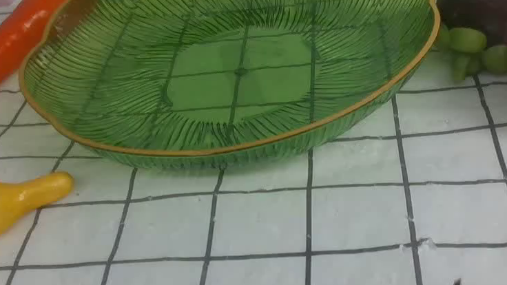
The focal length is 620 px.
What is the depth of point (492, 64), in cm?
34.9
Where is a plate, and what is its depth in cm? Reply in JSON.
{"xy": [240, 146], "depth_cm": 29.4}
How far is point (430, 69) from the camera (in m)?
0.374
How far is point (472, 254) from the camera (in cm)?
27.1
